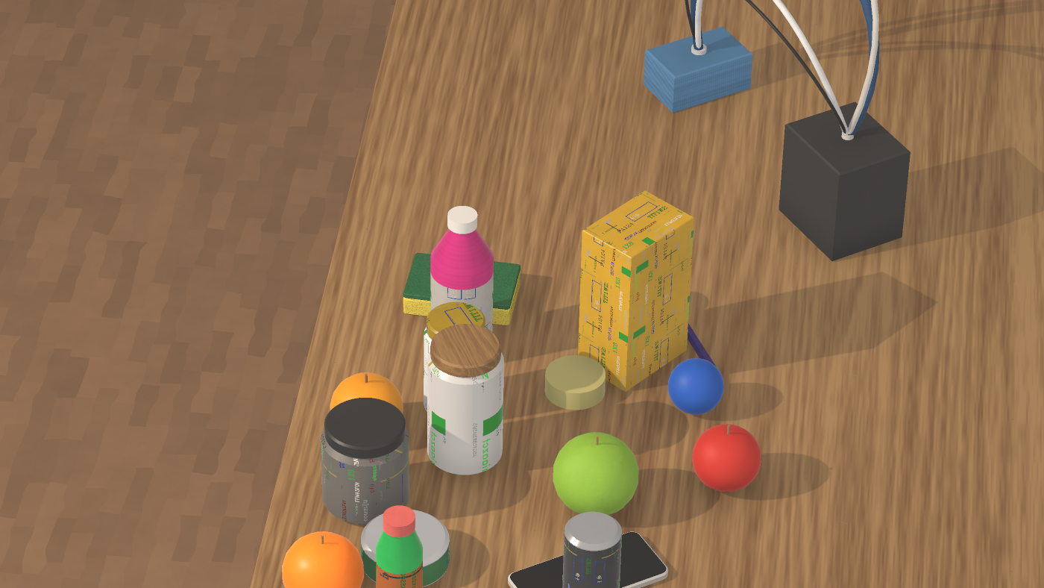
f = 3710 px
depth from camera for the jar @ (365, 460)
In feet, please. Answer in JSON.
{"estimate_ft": 11.7}
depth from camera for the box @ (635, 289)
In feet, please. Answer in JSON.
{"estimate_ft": 12.2}
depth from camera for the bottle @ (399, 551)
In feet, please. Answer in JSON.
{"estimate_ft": 11.3}
